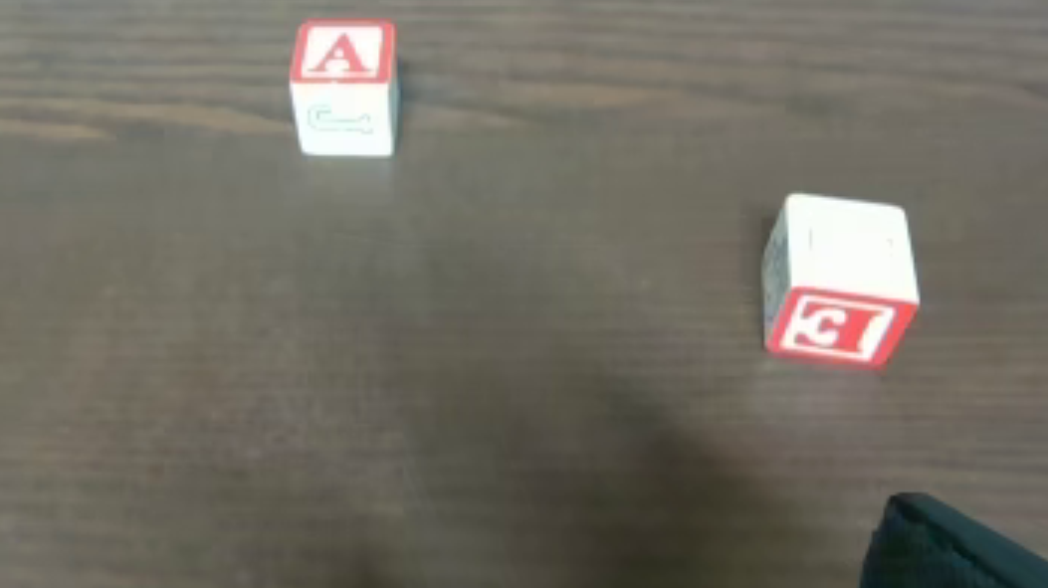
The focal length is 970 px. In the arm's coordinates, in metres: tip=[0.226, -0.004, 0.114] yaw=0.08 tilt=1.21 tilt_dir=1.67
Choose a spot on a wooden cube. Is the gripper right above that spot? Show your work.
Wooden cube: pixel (837, 258)
Spot straight below the gripper: below the picture
Offset right in the picture ≈ 0.101 m
Offset up in the picture ≈ 0.112 m
Picture right, in the arm's axes = (cos(yaw), sin(yaw)) = (cos(0.08), sin(0.08)) = (0.997, 0.080)
Picture up, in the arm's axes = (-sin(yaw), cos(yaw)) = (-0.080, 0.997)
Move = offset right · picture right + offset up · picture up = 0.101 · (0.997, 0.080) + 0.112 · (-0.080, 0.997) = (0.092, 0.120) m
New position = tip + move = (0.226, -0.004) + (0.092, 0.120) = (0.318, 0.116) m
Length of the move = √(0.092² + 0.120²) = 0.151 m
Lined up (within 0.02 m)? 0.151 ≥ 0.02, so no
